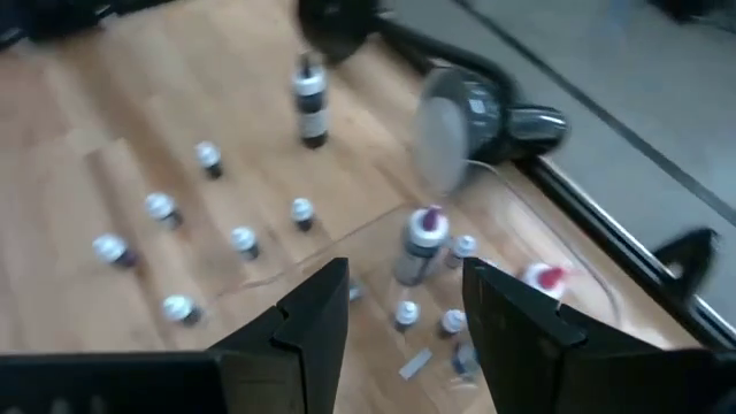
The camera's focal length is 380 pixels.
(1) From the camera's view, which side of the bottle at [428, 225] faces away from the white cap at [108, 245], right or left, so a sideways reach there won't hit the white cap at [108, 245]?
Solution: Right
(2) Going by the picture, should the white cap at [108, 245] be shifted left or right to make it more off-centre?
Solution: Left
